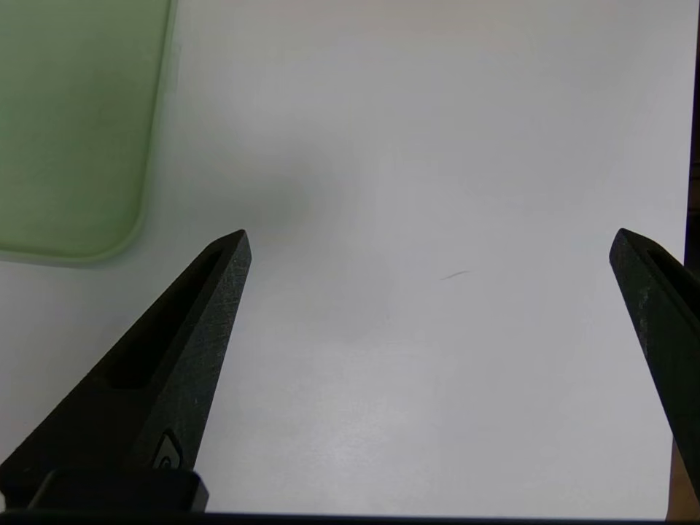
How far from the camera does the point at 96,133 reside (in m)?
0.289

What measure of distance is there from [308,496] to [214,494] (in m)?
0.057

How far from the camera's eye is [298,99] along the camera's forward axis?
12.40 inches

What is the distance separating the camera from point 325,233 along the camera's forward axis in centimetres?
31.3

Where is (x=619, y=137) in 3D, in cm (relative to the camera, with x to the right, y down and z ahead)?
(21.7, -10.1, 36.3)

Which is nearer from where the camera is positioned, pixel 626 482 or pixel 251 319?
pixel 251 319

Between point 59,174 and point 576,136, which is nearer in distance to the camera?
point 59,174

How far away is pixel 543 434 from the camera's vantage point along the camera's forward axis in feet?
1.096

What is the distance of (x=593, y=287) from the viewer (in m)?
0.349

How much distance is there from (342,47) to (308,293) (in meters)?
0.169

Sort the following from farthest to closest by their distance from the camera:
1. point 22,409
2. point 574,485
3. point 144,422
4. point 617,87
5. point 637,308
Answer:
point 617,87
point 574,485
point 22,409
point 637,308
point 144,422

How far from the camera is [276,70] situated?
314 millimetres

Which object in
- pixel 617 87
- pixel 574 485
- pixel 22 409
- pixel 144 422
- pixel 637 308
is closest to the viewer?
pixel 144 422

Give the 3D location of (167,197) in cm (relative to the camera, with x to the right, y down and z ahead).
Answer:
(-11.0, -3.9, 29.6)

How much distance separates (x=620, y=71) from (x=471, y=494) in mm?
348

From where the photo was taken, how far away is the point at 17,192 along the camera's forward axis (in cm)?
27.9

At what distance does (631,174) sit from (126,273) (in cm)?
37.3

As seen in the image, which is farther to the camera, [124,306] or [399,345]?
[399,345]

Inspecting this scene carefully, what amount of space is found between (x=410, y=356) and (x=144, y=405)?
260mm

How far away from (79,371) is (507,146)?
315 millimetres

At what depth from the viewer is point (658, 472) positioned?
1.151ft

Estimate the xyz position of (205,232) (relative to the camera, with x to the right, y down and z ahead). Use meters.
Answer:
(-0.088, -0.019, 0.298)

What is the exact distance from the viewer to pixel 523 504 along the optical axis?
32.8 centimetres
